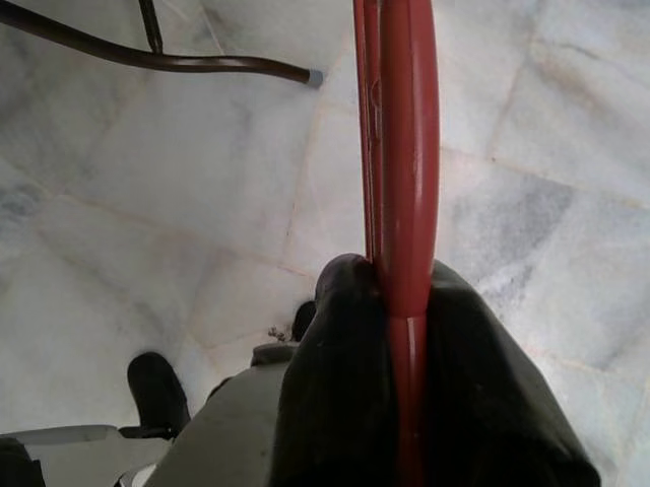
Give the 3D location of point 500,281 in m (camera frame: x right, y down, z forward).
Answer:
(0.264, 0.060, 0.623)

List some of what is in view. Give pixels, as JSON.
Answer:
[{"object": "red hanger", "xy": [408, 151]}]

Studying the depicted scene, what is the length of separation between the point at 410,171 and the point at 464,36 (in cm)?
67.7

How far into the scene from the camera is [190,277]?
0.630 metres

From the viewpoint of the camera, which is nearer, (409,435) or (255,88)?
(409,435)

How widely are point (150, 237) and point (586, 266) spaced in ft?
2.178

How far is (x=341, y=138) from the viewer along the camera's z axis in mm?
630

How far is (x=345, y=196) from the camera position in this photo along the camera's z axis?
62.8cm

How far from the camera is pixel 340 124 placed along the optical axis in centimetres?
63.1

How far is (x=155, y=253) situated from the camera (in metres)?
0.632

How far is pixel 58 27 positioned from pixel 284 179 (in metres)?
0.323

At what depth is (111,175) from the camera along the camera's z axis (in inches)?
25.08

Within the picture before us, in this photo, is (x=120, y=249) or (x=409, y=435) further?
(x=120, y=249)

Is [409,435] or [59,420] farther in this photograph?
[59,420]

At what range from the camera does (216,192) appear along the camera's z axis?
2.077ft

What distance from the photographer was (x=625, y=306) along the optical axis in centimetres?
61.9

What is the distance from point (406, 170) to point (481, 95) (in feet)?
2.121

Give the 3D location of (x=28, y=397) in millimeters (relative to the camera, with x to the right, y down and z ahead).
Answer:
(-453, 237, 631)
